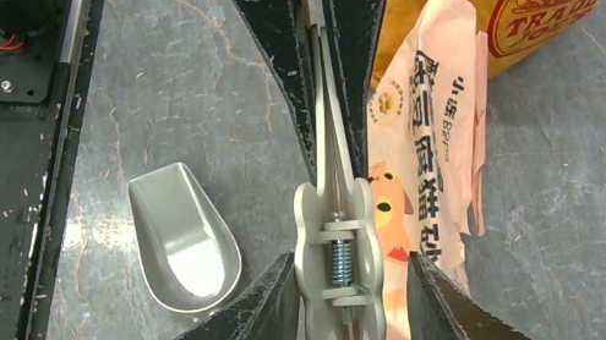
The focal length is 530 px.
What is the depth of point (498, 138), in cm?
57.4
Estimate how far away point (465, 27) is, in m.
0.40
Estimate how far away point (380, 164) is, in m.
0.43
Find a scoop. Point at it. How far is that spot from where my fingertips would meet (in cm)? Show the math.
Where the fingertips would meet: at (353, 266), depth: about 14.9 cm
Scoop: at (191, 258), depth: about 48.5 cm
Ahead = object depth - fingertip depth = 48.5 - 14.9 = 33.6 cm
Right of the fingertips: about -15.3 cm
Down from the fingertips: about 3.3 cm
Straight-line distance = sqrt(ahead^2 + right^2 + down^2) = sqrt(33.6^2 + (-15.3)^2 + 3.3^2) = 37.1 cm
